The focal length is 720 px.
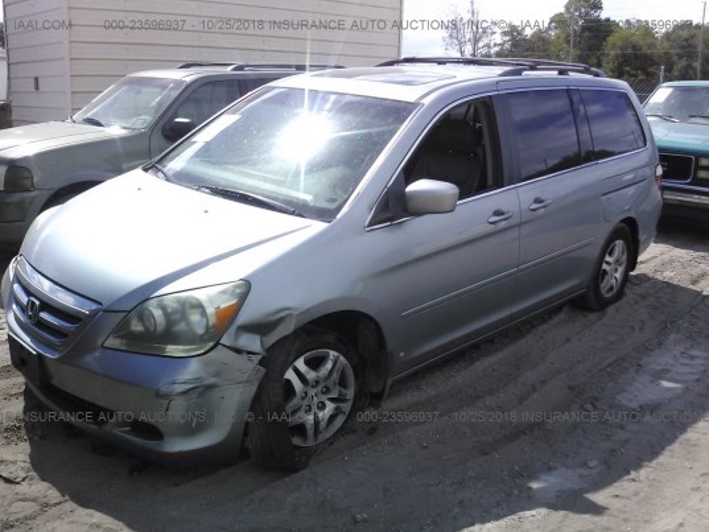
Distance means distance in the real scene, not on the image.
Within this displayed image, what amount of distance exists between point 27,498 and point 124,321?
92 cm

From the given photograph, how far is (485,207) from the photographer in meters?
4.32

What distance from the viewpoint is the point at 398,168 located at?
381 centimetres

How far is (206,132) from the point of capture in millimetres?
4647

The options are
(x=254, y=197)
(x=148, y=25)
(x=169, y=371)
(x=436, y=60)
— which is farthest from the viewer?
(x=148, y=25)

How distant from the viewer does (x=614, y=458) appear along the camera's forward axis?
3.85 metres

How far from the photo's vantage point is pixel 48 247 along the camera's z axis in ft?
11.8

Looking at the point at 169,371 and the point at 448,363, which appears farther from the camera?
the point at 448,363

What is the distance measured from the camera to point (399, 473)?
3572mm

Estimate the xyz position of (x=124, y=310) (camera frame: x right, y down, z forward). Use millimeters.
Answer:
(-978, 191, 3065)

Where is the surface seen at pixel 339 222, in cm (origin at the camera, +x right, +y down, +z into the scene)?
(-7, -21, 352)

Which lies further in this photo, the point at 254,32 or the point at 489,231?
the point at 254,32

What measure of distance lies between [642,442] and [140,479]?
2674 millimetres

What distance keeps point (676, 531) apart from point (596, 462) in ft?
1.96

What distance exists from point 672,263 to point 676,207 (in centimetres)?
134

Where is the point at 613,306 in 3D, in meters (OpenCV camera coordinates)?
(2.18, 0.34, 6.11)

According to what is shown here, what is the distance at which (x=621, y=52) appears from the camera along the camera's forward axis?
27.0 meters

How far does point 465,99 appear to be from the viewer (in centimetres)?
435

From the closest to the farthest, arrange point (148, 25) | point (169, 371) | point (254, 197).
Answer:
1. point (169, 371)
2. point (254, 197)
3. point (148, 25)

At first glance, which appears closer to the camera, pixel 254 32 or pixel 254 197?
pixel 254 197

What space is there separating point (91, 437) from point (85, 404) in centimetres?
45

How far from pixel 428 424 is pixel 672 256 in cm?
505

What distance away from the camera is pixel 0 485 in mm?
3262
